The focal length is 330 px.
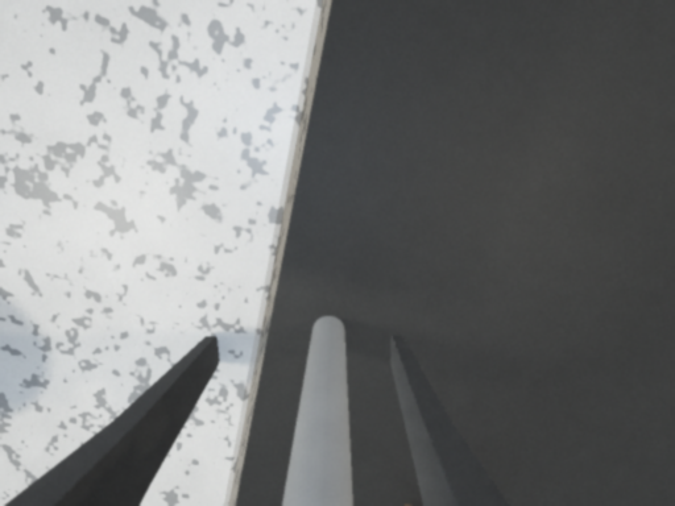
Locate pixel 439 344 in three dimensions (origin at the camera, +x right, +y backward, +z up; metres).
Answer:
(0.293, -0.942, -0.263)

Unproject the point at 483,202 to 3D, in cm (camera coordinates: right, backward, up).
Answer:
(38.2, -86.1, 13.3)

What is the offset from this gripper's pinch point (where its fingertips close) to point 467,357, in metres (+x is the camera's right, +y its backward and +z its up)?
(0.390, -0.808, -0.262)

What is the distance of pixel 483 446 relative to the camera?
100.9cm

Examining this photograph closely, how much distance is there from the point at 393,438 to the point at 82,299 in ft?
3.475

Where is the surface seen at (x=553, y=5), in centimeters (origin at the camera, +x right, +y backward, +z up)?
(50.6, -77.1, 58.0)

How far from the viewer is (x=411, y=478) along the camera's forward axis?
1.033m

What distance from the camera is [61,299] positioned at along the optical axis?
140 mm

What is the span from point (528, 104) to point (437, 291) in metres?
0.523

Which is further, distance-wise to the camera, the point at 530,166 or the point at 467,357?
the point at 467,357

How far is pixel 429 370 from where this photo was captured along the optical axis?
958 mm

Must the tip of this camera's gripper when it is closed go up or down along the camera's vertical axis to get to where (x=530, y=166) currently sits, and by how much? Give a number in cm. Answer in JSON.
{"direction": "up", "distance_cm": 26.3}

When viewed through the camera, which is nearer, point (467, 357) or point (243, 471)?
point (467, 357)

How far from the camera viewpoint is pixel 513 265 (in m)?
0.895

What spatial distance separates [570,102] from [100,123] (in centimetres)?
101.0

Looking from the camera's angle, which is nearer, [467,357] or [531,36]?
[531,36]

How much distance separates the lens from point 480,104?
81.4 centimetres

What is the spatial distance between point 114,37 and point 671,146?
1188 millimetres

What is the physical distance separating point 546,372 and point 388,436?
19.87 inches

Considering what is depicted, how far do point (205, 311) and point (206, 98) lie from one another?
0.282ft

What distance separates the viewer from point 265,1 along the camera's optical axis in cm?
11.8

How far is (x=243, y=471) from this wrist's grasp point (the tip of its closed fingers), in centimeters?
112.8

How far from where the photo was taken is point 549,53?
2.594 feet

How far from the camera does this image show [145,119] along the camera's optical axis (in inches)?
4.95

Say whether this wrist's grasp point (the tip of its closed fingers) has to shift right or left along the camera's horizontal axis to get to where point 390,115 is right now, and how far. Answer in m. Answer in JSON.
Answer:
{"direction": "right", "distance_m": 0.147}
